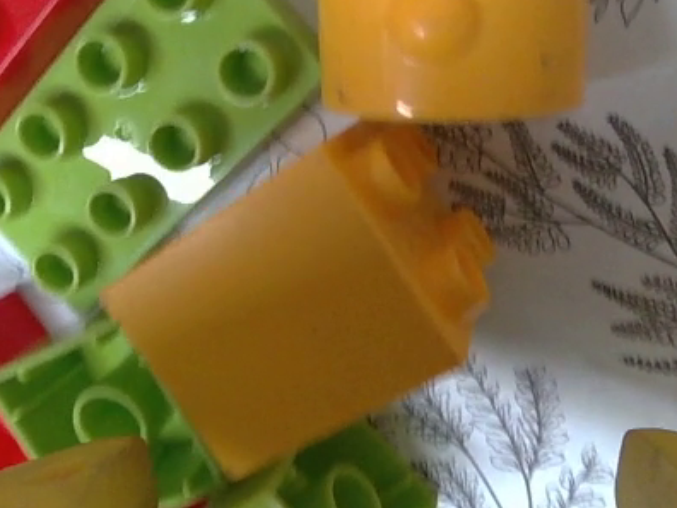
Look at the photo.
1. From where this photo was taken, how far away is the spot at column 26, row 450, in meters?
Approx. 0.111 meters
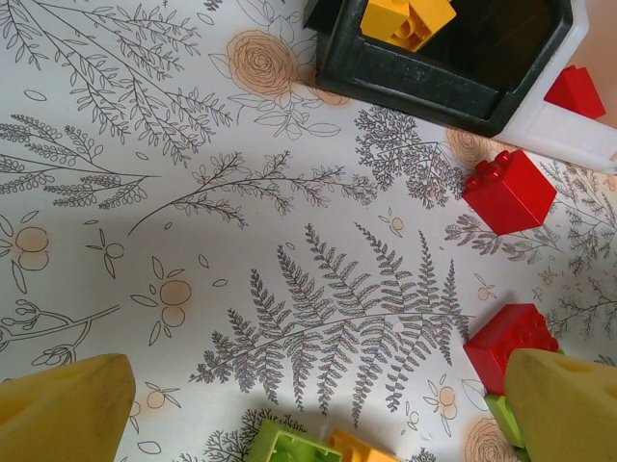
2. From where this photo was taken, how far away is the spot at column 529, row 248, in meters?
Approx. 0.259 meters
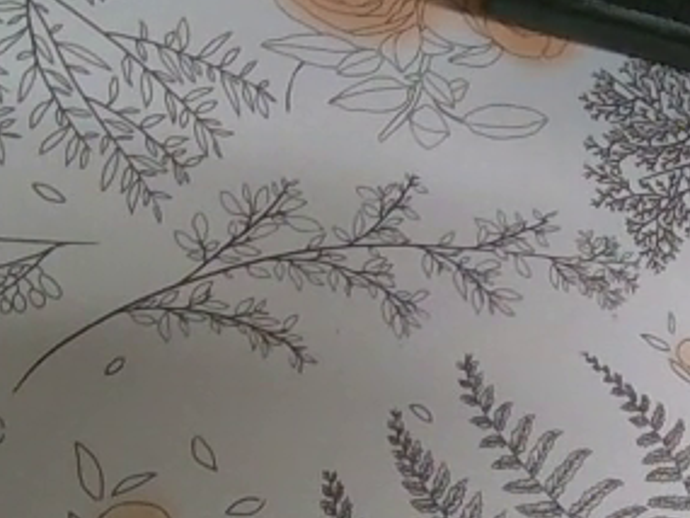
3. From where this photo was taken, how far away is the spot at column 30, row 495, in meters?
Approx. 0.167 meters
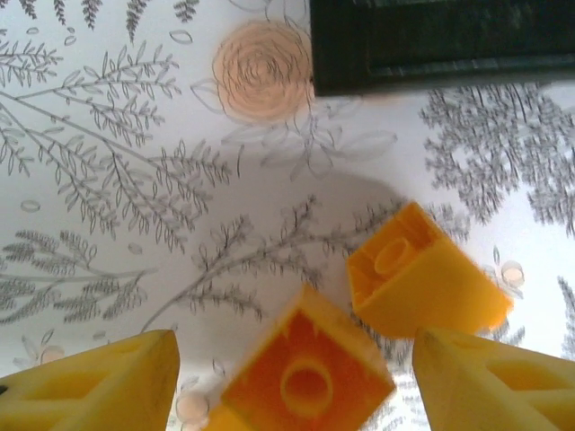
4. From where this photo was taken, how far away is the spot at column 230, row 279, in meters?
Approx. 0.131 meters
